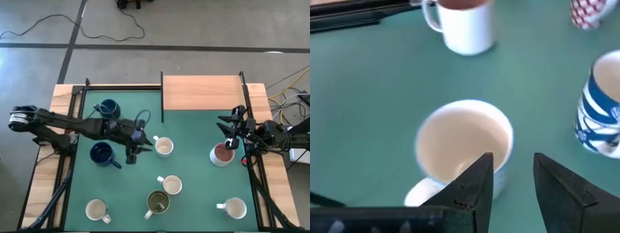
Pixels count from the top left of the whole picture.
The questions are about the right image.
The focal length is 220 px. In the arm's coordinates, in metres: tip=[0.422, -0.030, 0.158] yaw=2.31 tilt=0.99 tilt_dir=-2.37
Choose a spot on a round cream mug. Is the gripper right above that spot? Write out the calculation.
Round cream mug: at (465, 146)
Going straight down, the gripper lands at: (512, 229)
Offset right in the picture ≈ -0.048 m
Offset up in the picture ≈ 0.072 m
Picture right, in the arm's axes = (cos(yaw), sin(yaw)) = (cos(2.31), sin(2.31)) = (-0.674, 0.739)
Picture up, in the arm's axes = (-sin(yaw), cos(yaw)) = (-0.739, -0.674)
Move = offset right × picture right + offset up × picture up = -0.048 × (-0.674, 0.739) + 0.072 × (-0.739, -0.674) = (-0.021, -0.084) m
Target = tip + move = (0.422, -0.030) + (-0.021, -0.084) = (0.401, -0.114) m
Length of the move = √((-0.021)² + (-0.084)²) = 0.087 m
Lined up (within 0.02 m)? 0.087 ≥ 0.02, so no
